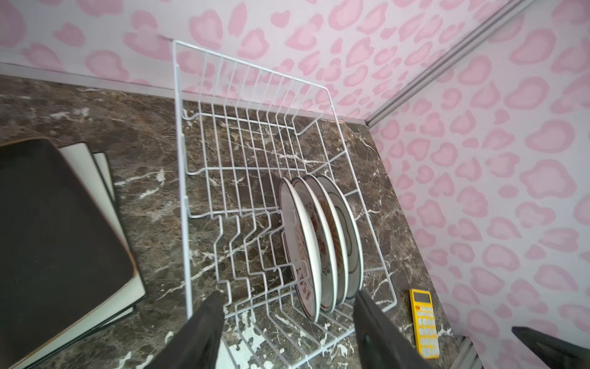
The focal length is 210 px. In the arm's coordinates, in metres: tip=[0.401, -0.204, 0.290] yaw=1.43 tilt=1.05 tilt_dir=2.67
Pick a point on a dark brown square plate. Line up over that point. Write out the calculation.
Dark brown square plate: at (57, 224)
Spot straight below the gripper: (189, 305)
Gap right in the picture ≈ -0.163 m
Gap up in the picture ≈ 0.077 m
Picture right, in the arm's axes = (cos(yaw), sin(yaw)) = (cos(1.43), sin(1.43)) = (0.140, 0.990)
Picture up, in the arm's axes = (-sin(yaw), cos(yaw)) = (-0.990, 0.140)
Move = gap right · picture right + gap up · picture up = -0.163 · (0.140, 0.990) + 0.077 · (-0.990, 0.140) = (-0.099, -0.151) m
New position = tip + move = (0.401, -0.204) + (-0.099, -0.151) = (0.302, -0.355) m
Distance to move = √((-0.099)² + (-0.151)²) = 0.181 m
Already lined up (within 0.02 m)? 0.181 ≥ 0.02, so no
